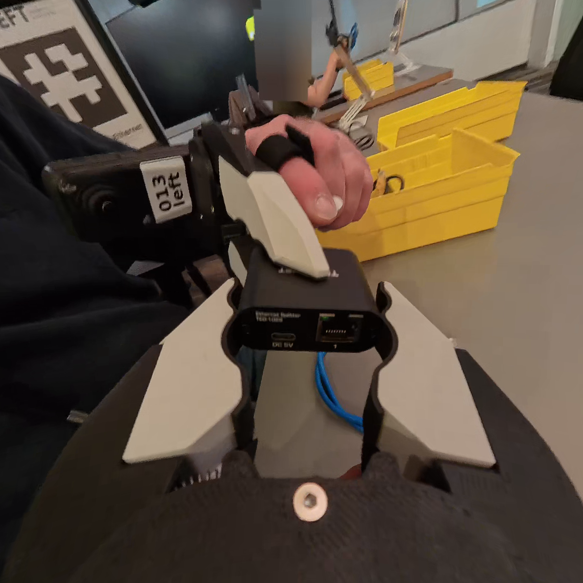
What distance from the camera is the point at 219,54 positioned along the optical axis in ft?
10.356

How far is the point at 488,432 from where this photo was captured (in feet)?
0.199

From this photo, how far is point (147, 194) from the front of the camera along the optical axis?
0.196m

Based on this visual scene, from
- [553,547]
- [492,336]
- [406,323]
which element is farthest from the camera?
[492,336]

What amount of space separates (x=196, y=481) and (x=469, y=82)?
174.2 cm

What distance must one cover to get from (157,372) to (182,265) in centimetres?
42.2

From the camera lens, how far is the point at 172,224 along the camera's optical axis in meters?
0.379

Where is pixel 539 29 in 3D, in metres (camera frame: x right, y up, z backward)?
(3.147, 3.293, -3.591)

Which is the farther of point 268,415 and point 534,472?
point 268,415

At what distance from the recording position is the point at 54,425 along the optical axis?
223 mm

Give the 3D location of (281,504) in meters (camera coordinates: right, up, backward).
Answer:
(-0.002, -0.037, -0.047)

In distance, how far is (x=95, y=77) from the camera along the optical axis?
0.671 m

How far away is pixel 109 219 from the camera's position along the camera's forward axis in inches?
7.28

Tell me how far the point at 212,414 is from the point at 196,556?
2.9 centimetres

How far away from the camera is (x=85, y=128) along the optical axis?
37.3 centimetres

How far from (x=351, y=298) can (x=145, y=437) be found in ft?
0.246

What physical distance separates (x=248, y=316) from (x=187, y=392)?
3.4 centimetres

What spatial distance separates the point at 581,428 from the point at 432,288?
0.205m

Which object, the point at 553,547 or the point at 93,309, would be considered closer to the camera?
the point at 553,547

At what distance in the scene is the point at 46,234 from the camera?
283 millimetres

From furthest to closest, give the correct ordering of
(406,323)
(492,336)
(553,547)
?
(492,336) > (406,323) > (553,547)

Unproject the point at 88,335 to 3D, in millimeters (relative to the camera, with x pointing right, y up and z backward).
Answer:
(-185, -42, -269)
